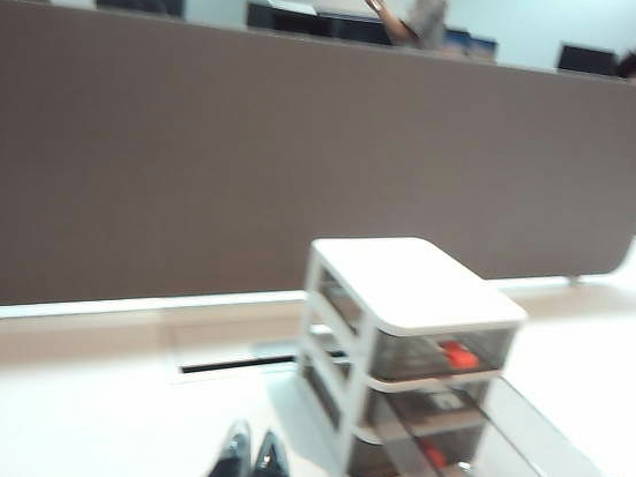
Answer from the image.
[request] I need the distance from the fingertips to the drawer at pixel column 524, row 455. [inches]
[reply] 15.5 inches.
